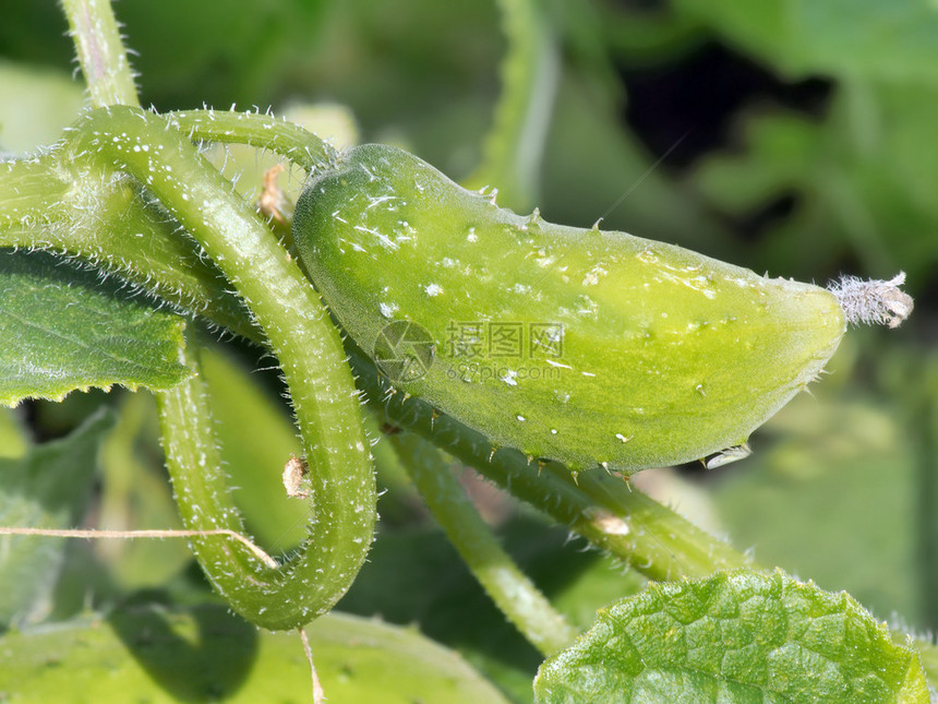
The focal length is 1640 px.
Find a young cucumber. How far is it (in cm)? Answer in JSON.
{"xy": [555, 320], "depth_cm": 16.5}
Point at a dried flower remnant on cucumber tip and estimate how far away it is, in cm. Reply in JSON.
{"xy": [873, 300], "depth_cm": 17.2}
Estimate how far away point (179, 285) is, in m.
0.187
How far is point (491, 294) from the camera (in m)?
0.166
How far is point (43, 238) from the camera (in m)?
0.179
